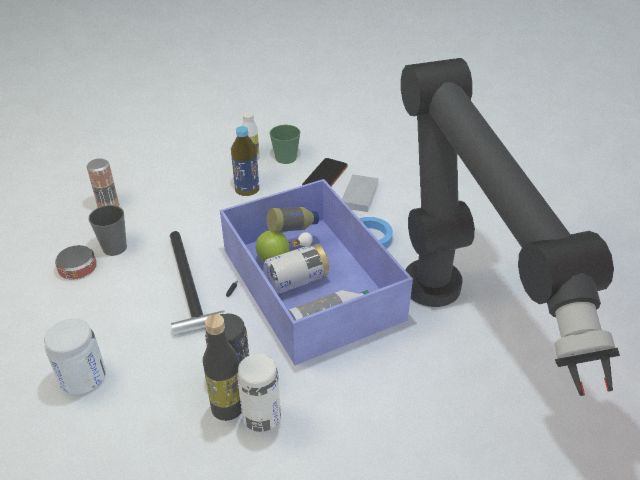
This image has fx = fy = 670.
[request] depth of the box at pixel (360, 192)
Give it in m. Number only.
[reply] 1.7
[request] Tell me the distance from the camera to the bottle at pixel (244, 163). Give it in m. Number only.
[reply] 1.7
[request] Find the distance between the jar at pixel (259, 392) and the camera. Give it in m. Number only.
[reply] 1.1
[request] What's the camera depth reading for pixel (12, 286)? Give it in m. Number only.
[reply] 1.5
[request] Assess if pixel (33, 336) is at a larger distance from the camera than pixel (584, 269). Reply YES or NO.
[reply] YES
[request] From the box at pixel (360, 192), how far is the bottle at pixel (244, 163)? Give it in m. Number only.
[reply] 0.3
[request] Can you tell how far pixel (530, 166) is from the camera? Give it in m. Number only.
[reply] 1.8
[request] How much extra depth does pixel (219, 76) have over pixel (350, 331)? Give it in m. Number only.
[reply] 0.9
